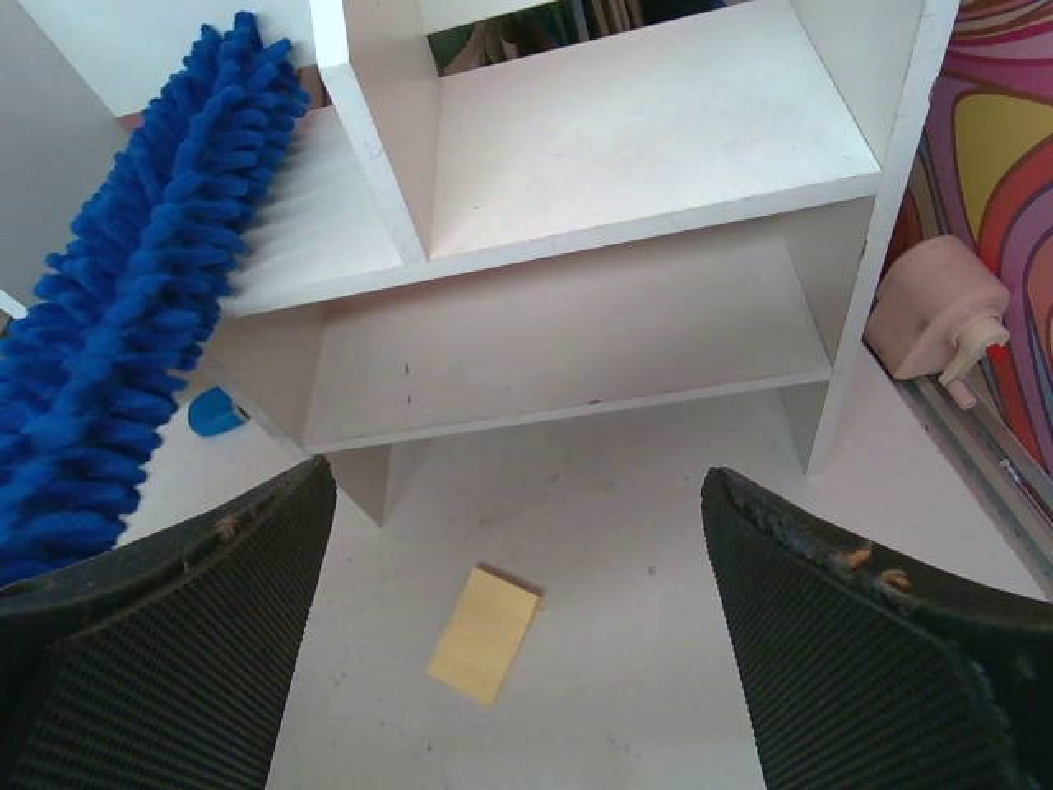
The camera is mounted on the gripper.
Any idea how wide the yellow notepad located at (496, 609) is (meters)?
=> 0.050 m.
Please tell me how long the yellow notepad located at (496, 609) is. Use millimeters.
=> 75 mm.
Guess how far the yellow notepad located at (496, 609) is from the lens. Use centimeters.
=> 43.4 cm.
